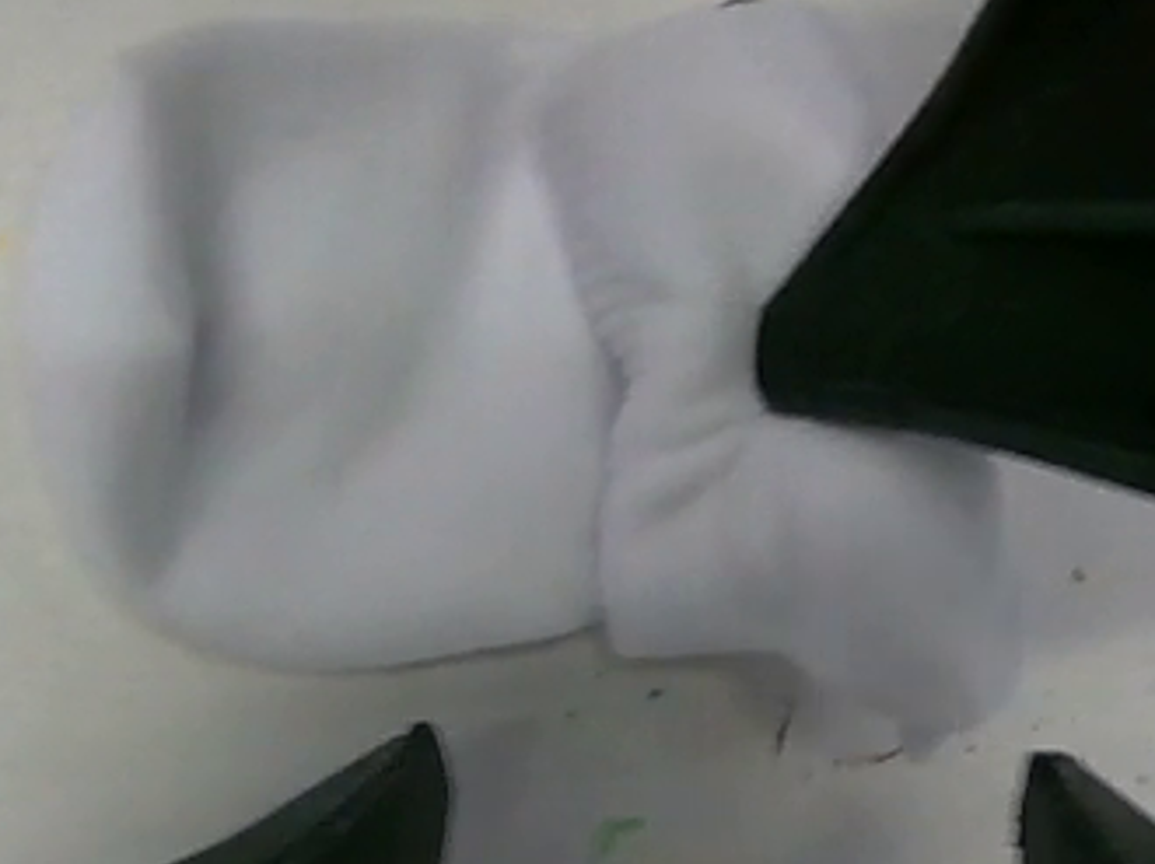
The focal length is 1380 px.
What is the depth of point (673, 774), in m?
0.199
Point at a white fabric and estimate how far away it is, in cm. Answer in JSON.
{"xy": [397, 299], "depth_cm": 18.0}
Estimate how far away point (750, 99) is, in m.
0.165
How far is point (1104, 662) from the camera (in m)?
0.239
